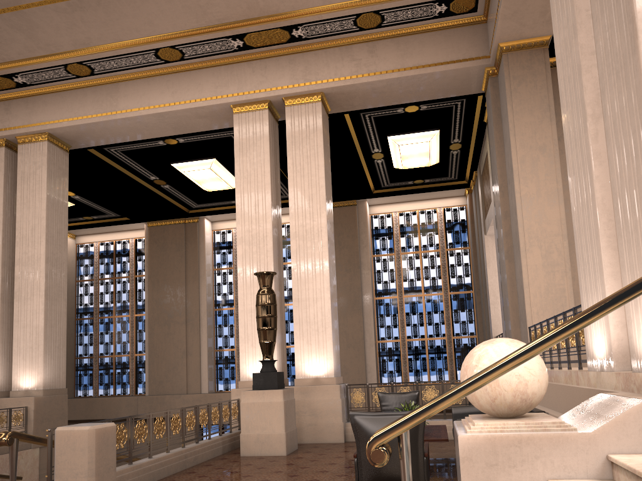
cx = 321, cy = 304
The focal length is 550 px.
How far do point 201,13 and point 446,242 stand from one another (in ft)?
32.7

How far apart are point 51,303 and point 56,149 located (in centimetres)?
329

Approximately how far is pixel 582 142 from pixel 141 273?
54.8ft

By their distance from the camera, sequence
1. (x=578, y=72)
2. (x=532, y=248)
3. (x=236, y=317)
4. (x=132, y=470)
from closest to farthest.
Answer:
1. (x=578, y=72)
2. (x=132, y=470)
3. (x=532, y=248)
4. (x=236, y=317)

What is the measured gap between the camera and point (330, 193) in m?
10.5

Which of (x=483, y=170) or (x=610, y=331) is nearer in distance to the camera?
(x=610, y=331)

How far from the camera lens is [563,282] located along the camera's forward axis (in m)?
8.38

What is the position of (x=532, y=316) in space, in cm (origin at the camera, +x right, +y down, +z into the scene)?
(322, 19, 842)

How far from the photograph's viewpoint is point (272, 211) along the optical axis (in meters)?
10.3

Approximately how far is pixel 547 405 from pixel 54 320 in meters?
9.53

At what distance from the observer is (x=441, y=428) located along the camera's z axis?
6770 mm

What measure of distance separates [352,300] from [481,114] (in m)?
6.76

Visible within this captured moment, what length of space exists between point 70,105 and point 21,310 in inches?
168

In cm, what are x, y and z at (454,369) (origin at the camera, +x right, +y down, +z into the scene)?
(394, 194, 1634)

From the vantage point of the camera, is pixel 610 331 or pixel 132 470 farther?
pixel 132 470

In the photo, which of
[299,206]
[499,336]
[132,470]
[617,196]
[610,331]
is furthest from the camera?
[499,336]

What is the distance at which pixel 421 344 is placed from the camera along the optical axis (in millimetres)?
16636

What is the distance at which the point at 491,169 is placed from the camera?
11554 mm

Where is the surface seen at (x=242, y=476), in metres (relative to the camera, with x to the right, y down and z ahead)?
(-0.92, 2.05, 6.54)

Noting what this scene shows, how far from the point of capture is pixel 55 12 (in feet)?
30.1

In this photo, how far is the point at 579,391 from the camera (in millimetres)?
4541

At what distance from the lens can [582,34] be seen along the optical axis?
4121 mm

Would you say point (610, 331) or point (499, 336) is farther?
point (499, 336)
